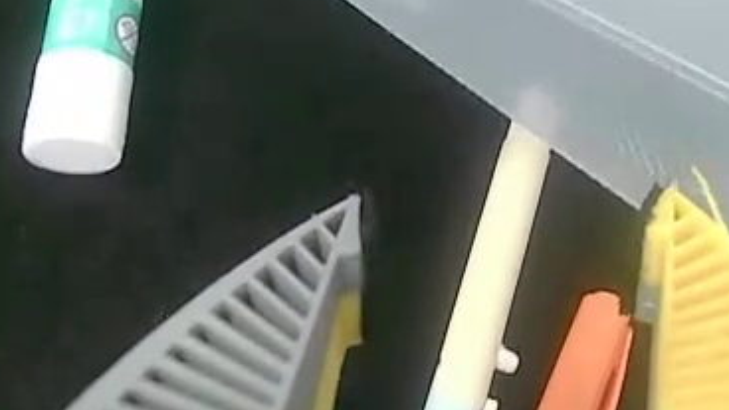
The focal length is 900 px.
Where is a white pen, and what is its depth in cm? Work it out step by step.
Location: (476, 353)
Edge pixels: (443, 346), (496, 362)
Span in the image = sqrt((496 - 443)^2 + (362 - 346)^2) = 55 px
Physical span ≈ 1.3 cm
Depth = focal length * physical span / span in the image = 900 * 1.3 / 55 = 21.3 cm
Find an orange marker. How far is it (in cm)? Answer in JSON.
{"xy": [559, 403], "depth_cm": 20.1}
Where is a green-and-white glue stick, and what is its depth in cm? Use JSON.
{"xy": [88, 6], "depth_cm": 21.2}
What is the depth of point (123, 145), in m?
0.208
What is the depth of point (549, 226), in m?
0.226
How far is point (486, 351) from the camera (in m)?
0.206
